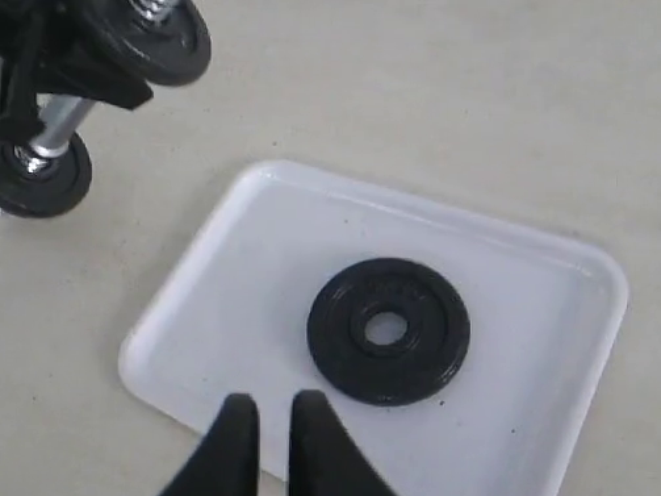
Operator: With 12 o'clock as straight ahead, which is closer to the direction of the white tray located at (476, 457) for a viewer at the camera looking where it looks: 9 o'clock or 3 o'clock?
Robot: 3 o'clock
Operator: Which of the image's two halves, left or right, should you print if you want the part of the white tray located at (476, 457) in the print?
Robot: right
